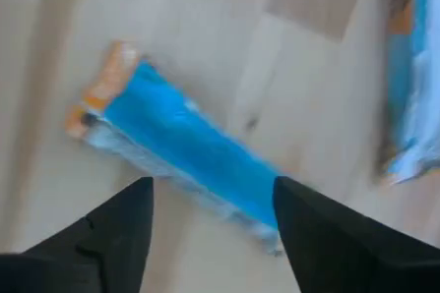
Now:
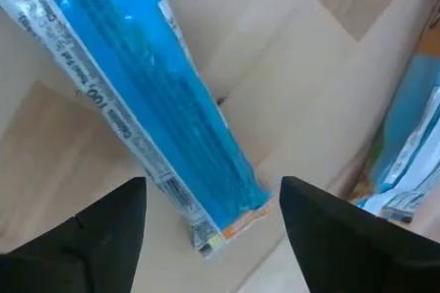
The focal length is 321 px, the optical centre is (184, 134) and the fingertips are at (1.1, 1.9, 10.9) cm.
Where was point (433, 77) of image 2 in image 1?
[409, 48]
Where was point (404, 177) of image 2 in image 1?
[422, 130]
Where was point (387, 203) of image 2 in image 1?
[417, 155]
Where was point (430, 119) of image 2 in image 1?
[420, 79]
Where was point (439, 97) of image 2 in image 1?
[419, 62]
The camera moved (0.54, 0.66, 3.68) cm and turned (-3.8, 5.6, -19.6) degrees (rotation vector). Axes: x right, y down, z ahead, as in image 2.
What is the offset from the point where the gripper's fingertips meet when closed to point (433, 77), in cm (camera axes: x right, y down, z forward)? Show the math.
In image 1: (409, 48)
Lens distortion: small
With the camera's turn undone = (409, 48) rotated by (3.8, -5.6, 19.6) degrees = (386, 103)
Parallax in x = 386 - 433 = -47 px
Pixels from centre = 386 - 184 = 202 px
Depth = (focal length · move right - pixels from centre · move ahead) / parallax = (321 · 0.54 - 202 · 3.68) / (-47) = (173.34 - 743.36) / (-47) = -570.02 / (-47) = 12.1 cm
Right of the camera = (x - centre x) · depth / focal length = (433 - 184) · 12.1 / 321 = 9.4 cm
Down from the camera = (y - centre y) · depth / focal length = (77 - 134) · 12.1 / 321 = -2.1 cm
From the fingertips = (right, down, depth) - fingertips = (9.4, -2.1, 12.1) - (1.1, 1.9, 10.9) = (8.3, -4.0, 1.2) cm
Between the fingers? no
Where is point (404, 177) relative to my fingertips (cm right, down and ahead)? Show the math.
In image 1: (422, 130)
Lens distortion: small
With the camera's turn undone = (422, 130) rotated by (3.8, -5.6, 19.6) degrees = (368, 180)
Parallax in x = 368 - 404 = -36 px
Pixels from centre = 368 - 184 = 184 px
Depth = (focal length · move right - pixels from centre · move ahead) / parallax = (321 · 0.54 - 184 · 3.68) / (-36) = (173.34 - 677.12) / (-36) = -503.78 / (-36) = 14.0 cm
Right of the camera = (x - centre x) · depth / focal length = (404 - 184) · 14.0 / 321 = 9.6 cm
Down from the camera = (y - centre y) · depth / focal length = (177 - 134) · 14.0 / 321 = 1.9 cm
From the fingertips = (right, down, depth) - fingertips = (9.6, 1.9, 14.0) - (1.1, 1.9, 10.9) = (8.5, 0.0, 3.1) cm
Between the fingers? no
